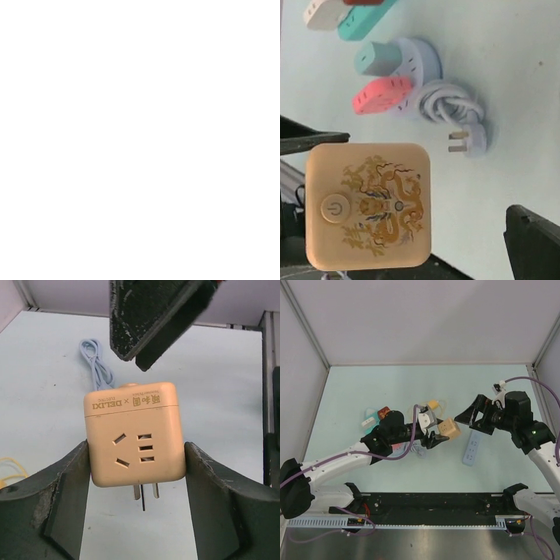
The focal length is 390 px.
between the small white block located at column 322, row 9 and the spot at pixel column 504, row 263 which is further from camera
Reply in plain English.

When the small white block located at column 322, row 9 and the spot at pixel column 504, row 263 are compared by camera distance, the farther is the small white block located at column 322, row 9.

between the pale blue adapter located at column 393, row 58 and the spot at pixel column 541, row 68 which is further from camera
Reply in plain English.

When the pale blue adapter located at column 393, row 58 and the spot at pixel column 541, row 68 are compared by camera distance, the farther is the pale blue adapter located at column 393, row 58.

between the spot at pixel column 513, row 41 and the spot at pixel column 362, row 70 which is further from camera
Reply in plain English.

When the spot at pixel column 513, row 41 and the spot at pixel column 362, row 70 are compared by camera distance, the farther is the spot at pixel column 362, row 70.

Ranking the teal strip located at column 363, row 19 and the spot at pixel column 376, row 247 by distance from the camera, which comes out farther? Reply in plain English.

Measured from the camera, the farther of the teal strip located at column 363, row 19 and the spot at pixel column 376, row 247 is the teal strip located at column 363, row 19.

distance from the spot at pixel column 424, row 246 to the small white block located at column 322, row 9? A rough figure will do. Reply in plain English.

The segment joining the spot at pixel column 424, row 246 and the small white block located at column 322, row 9 has a length of 42 cm.

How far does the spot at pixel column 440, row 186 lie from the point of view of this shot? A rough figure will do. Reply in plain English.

From where the picture was taken, the spot at pixel column 440, row 186 is about 47 cm away.

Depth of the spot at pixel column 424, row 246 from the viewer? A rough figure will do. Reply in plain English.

From the lens, the spot at pixel column 424, row 246 is about 17 cm away.

